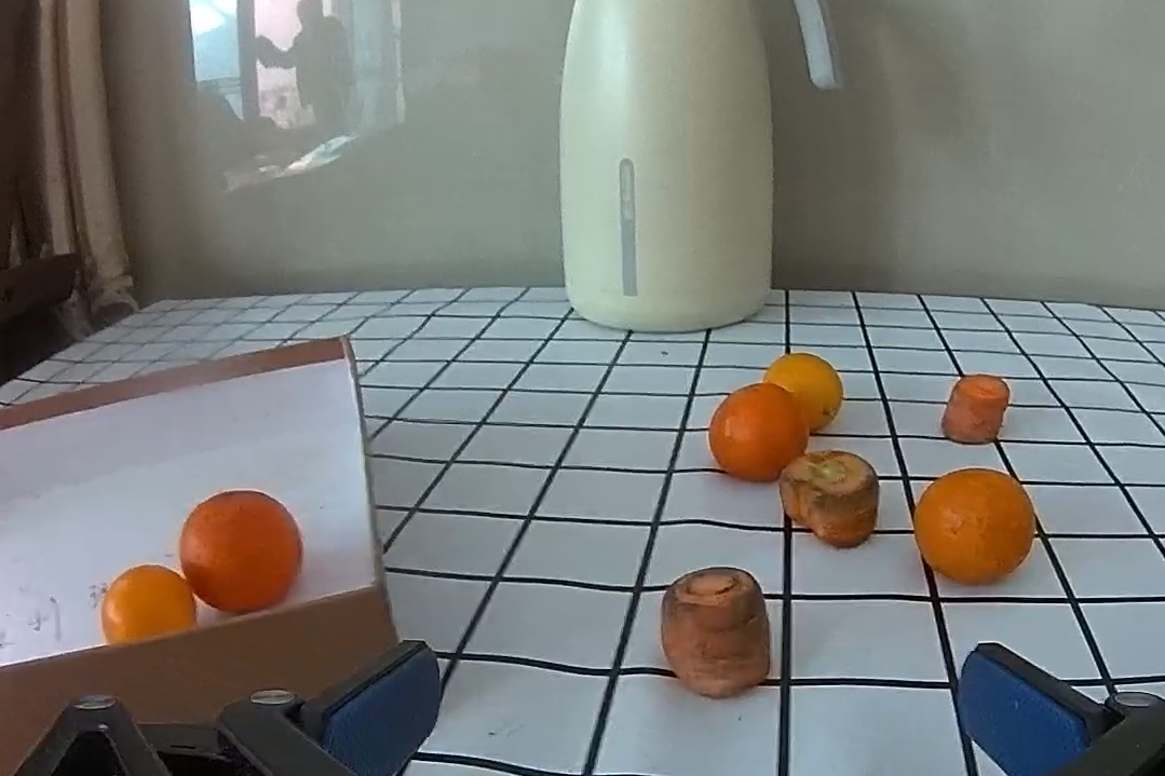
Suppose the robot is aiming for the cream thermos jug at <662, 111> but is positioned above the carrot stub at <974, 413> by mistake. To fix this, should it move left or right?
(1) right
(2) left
(2)
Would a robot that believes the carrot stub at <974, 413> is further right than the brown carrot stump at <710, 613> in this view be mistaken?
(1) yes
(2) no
(2)
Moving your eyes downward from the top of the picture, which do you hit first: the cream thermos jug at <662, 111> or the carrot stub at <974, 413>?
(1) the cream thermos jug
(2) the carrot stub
(1)
